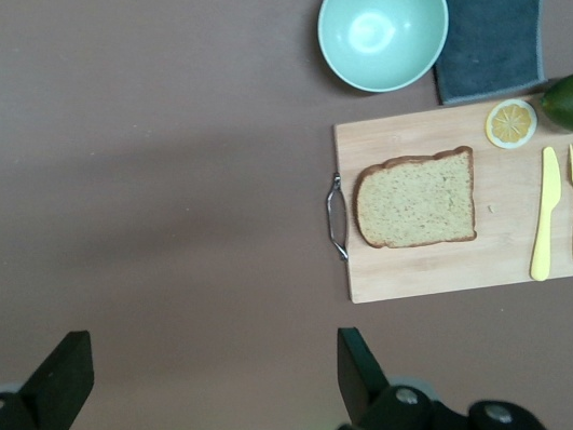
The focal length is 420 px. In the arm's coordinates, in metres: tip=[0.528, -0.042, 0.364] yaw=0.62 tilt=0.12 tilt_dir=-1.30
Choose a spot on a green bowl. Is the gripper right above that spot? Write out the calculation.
Green bowl: at (383, 22)
Where the gripper would land: (242, 166)
Gap right in the image ≈ 0.160 m
Gap up in the image ≈ 0.166 m
Image right, in the arm's axes = (cos(yaw), sin(yaw)) = (cos(0.62), sin(0.62)) = (0.814, 0.581)
Image up, in the arm's axes = (-sin(yaw), cos(yaw)) = (-0.581, 0.814)
Move = gap right × image right + gap up × image up = 0.160 × (0.814, 0.581) + 0.166 × (-0.581, 0.814) = (0.034, 0.228) m
Goal = tip + move = (0.528, -0.042) + (0.034, 0.228) = (0.562, 0.186) m
Distance to move = √(0.034² + 0.228²) = 0.231 m
Lined up (within 0.02 m)? 0.231 ≥ 0.02, so no
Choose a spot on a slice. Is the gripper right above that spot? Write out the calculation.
Slice: at (414, 200)
Where the gripper would land: (242, 166)
Gap right in the image ≈ 0.208 m
Gap up in the image ≈ -0.039 m
Image right, in the arm's axes = (cos(yaw), sin(yaw)) = (cos(0.62), sin(0.62)) = (0.814, 0.581)
Image up, in the arm's axes = (-sin(yaw), cos(yaw)) = (-0.581, 0.814)
Move = gap right × image right + gap up × image up = 0.208 × (0.814, 0.581) + (-0.039) × (-0.581, 0.814) = (0.192, 0.089) m
Goal = tip + move = (0.528, -0.042) + (0.192, 0.089) = (0.720, 0.047) m
Distance to move = √(0.192² + 0.089²) = 0.212 m
Lined up (within 0.02 m)? 0.212 ≥ 0.02, so no
